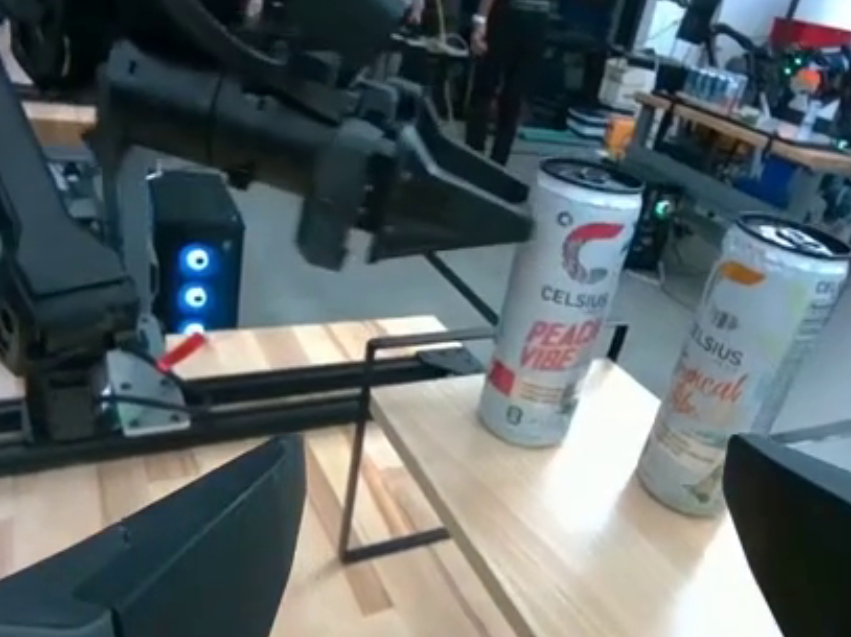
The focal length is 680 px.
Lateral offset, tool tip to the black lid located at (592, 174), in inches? right by 2.1in
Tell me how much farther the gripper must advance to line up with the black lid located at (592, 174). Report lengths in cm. 26.6cm
